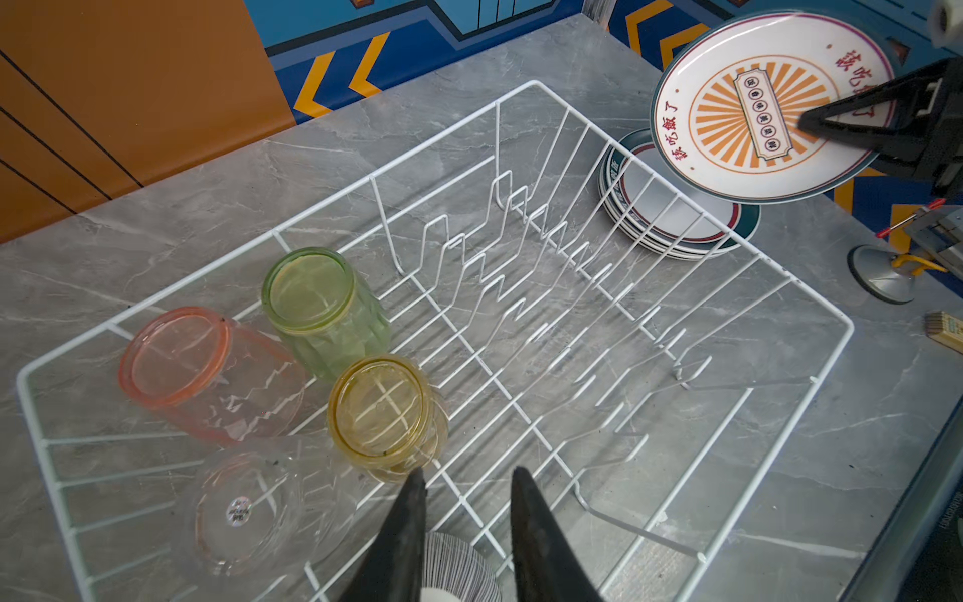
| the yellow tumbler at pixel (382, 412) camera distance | 205 mm |
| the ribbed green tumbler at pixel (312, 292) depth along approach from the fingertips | 148 mm |
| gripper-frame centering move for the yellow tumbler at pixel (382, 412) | left 51 mm, then down 63 mm |
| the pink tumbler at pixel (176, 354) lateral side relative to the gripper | left |
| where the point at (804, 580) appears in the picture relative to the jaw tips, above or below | below |
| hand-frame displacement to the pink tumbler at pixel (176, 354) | left 181 mm, then down 38 mm, then forward 114 mm |
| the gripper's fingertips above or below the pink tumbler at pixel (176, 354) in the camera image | below |
